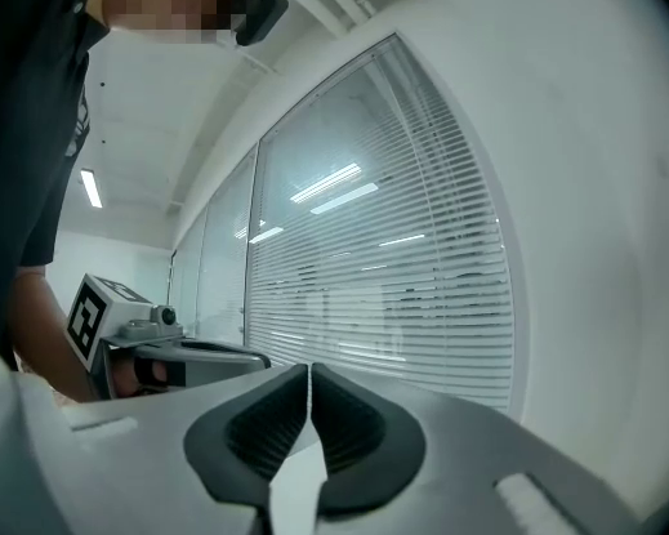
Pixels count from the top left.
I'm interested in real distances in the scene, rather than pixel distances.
From pixel (191,138) to pixel (163,232) it is 281.9 cm.
In this photo, of pixel (437,196) and pixel (191,138), the one closer to the camera is pixel (437,196).
Pixel (163,232) is at a depth of 364.7 cm.
From where the picture was taken, pixel (405,317) is about 51.2 cm away.
Pixel (353,302) is at a depth of 61.9 cm.
In this image, the depth of pixel (436,277) is roughly 48.1 cm.
